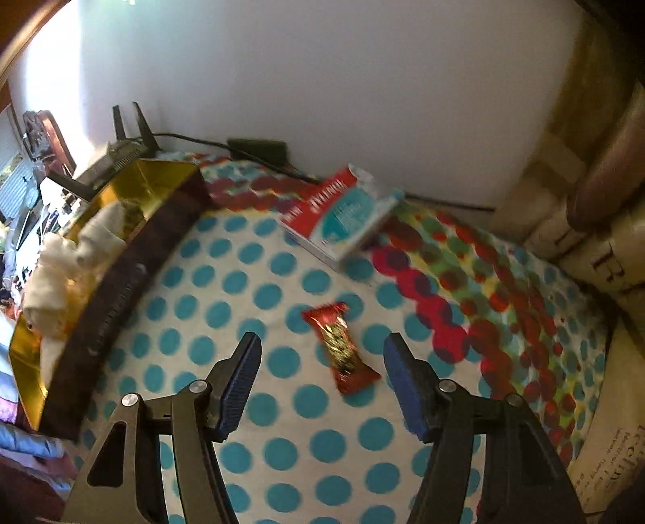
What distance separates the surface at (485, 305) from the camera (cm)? roughly 18.5 cm
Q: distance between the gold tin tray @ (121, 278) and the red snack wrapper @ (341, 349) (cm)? roughly 19.2 cm
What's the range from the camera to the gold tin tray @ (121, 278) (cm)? roughly 16.4 cm
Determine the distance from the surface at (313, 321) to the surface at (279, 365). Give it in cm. roughly 4.0 cm
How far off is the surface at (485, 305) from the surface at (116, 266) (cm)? roughly 32.1 cm
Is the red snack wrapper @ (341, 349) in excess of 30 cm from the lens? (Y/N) N
